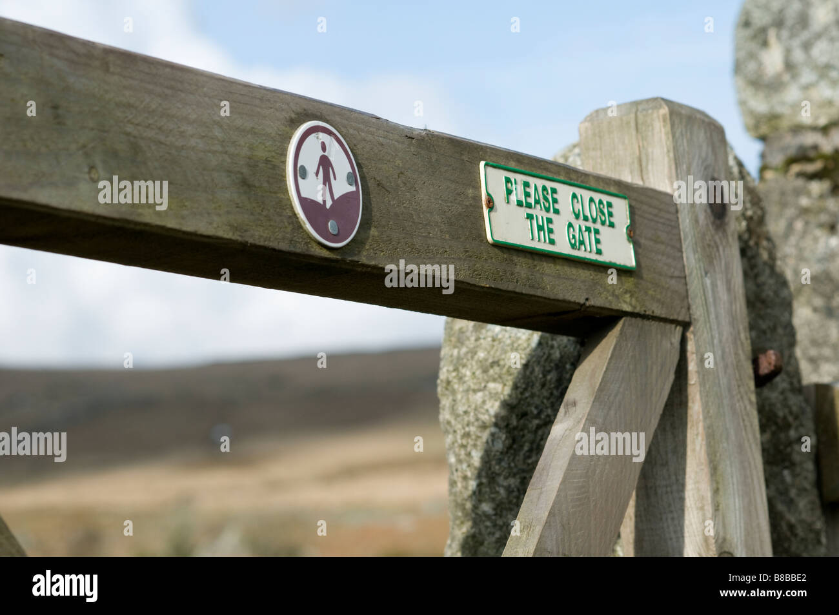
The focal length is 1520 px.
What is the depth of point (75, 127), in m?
0.796
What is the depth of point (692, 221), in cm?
110.3
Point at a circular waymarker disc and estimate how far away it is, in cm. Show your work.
Location: (324, 184)
Endpoints: (309, 122), (339, 246)
Apparent size = √((339 - 309)² + (246 - 122)²) = 128 px
Physical size ≈ 7.4 cm
Distance from the camera = focal length · physical size / apparent size = 1520 · 7.4 / 128 = 87.9 cm
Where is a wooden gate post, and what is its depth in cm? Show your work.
Location: (701, 393)
Endpoints: (660, 98), (717, 555)
Apparent size = √((717 - 660)² + (555 - 98)²) = 461 px
Physical size ≈ 33.1 cm
Distance from the camera = focal length · physical size / apparent size = 1520 · 33.1 / 461 = 109.1 cm
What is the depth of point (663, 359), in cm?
105.5
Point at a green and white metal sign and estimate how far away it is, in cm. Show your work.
Location: (556, 217)
Endpoints: (483, 192), (632, 242)
Apparent size = √((632 - 483)² + (242 - 192)²) = 157 px
Physical size ≈ 10.5 cm
Distance from the camera = focal length · physical size / apparent size = 1520 · 10.5 / 157 = 101.7 cm
